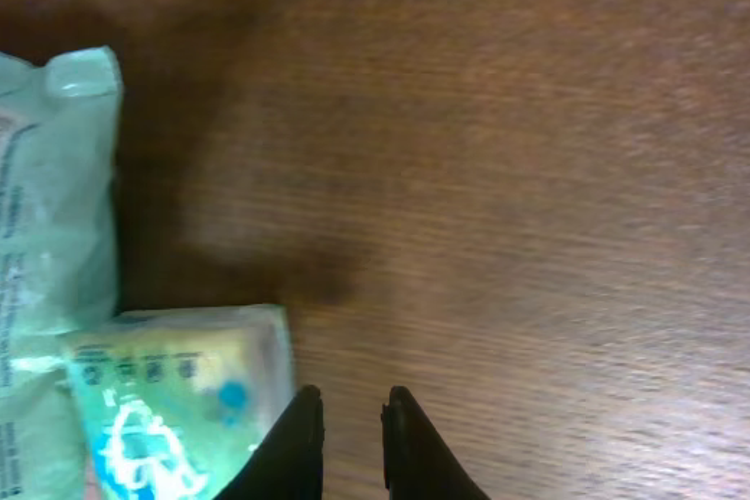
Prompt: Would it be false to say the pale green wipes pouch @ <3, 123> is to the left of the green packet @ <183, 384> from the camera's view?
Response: No.

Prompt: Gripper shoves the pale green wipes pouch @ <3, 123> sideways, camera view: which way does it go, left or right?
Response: Left.

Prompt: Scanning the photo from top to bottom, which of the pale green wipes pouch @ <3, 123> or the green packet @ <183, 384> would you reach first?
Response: The pale green wipes pouch.

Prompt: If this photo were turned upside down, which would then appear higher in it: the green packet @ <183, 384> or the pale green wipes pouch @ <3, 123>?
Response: The green packet.

